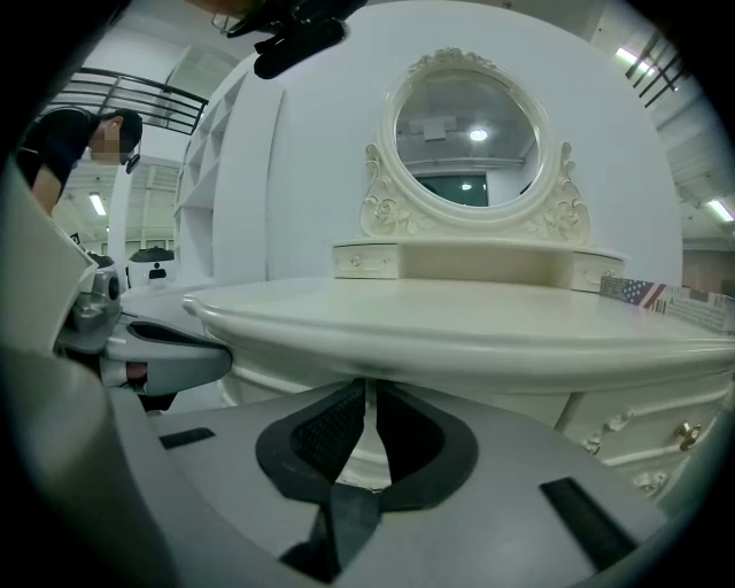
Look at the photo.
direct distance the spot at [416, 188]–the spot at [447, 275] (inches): 9.7
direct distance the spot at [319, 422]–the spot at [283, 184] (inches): 33.9
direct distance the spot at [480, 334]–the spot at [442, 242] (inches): 12.1
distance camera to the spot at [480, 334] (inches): 2.8
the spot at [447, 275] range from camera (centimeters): 39.0
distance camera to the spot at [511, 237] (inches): 13.8
